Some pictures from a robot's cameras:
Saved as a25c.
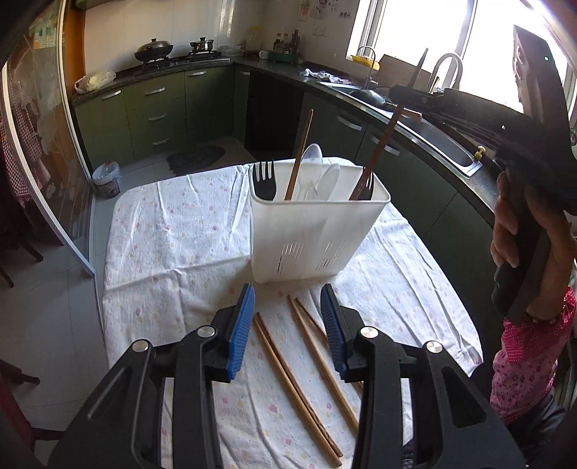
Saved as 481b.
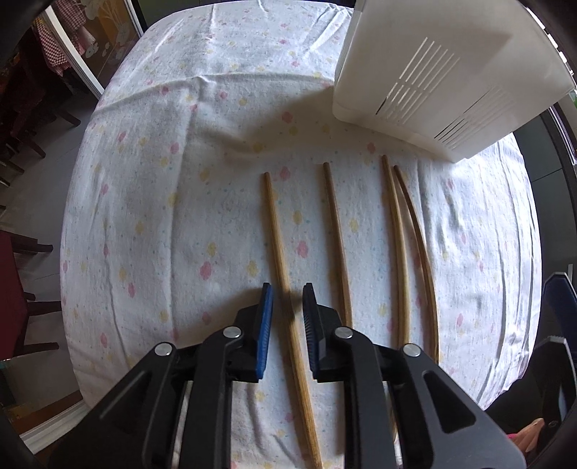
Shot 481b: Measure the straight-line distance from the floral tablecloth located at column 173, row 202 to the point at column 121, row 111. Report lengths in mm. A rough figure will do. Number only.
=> 127
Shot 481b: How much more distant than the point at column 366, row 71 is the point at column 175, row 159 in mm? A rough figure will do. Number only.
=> 41
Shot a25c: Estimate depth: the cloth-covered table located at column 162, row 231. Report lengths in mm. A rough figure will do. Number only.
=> 332
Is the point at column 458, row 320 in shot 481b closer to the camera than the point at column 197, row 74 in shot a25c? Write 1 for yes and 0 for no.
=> 1
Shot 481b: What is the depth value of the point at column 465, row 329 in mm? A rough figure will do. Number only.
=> 133
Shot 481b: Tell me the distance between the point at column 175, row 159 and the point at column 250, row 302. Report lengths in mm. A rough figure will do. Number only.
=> 109
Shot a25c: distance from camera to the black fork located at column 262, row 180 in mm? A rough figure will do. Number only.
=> 229
